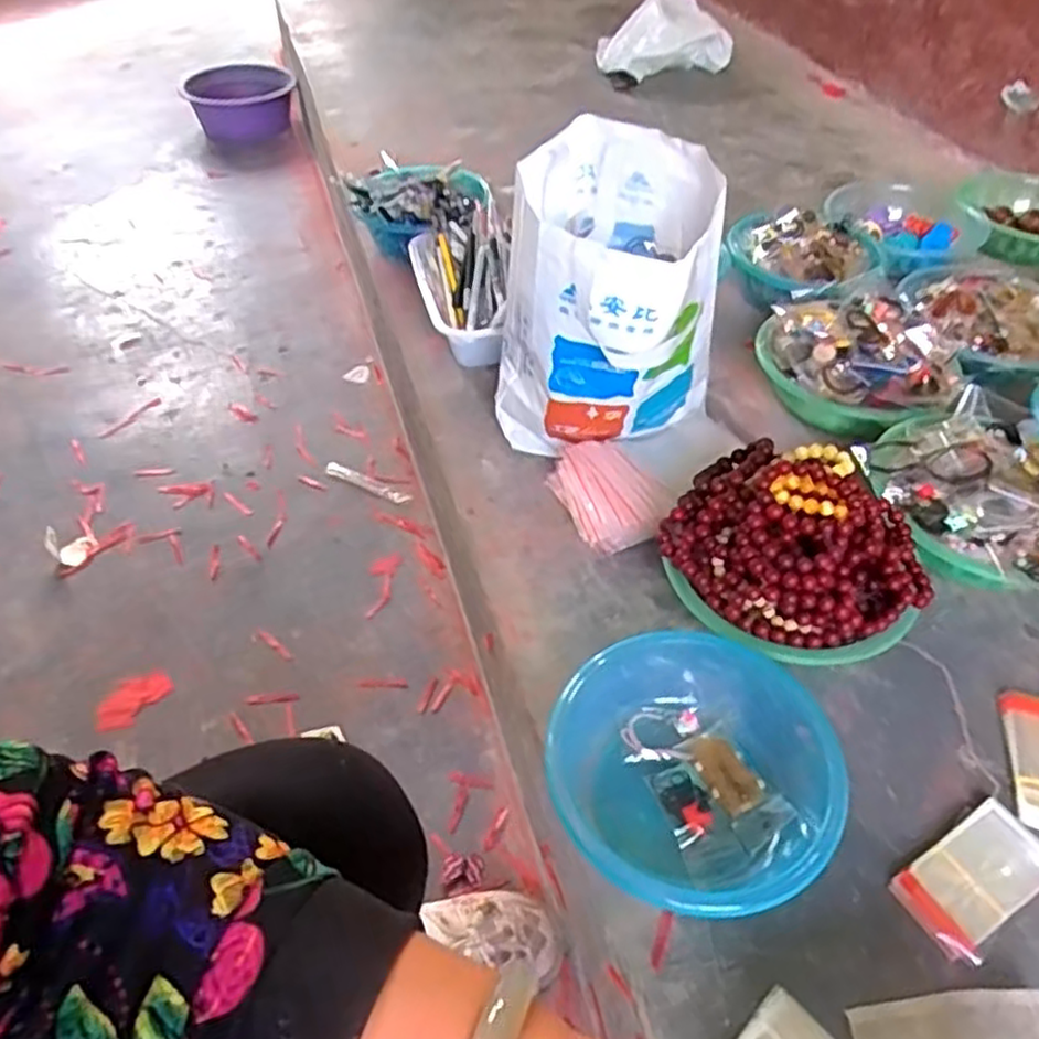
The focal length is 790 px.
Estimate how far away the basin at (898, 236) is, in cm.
122.5
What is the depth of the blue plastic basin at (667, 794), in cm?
63.8
